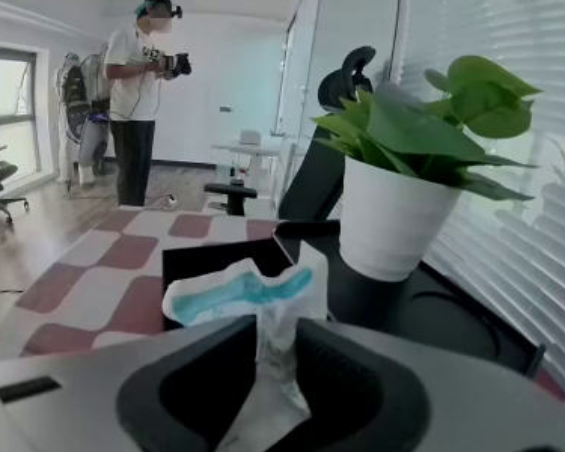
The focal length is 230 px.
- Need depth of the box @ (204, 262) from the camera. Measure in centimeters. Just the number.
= 22.0
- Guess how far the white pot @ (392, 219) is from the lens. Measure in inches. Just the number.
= 6.6
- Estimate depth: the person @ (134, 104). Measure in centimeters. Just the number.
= 115.6
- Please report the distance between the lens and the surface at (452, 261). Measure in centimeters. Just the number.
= 40.5
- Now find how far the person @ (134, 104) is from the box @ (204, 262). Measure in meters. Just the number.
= 1.479
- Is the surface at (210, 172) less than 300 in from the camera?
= Yes.
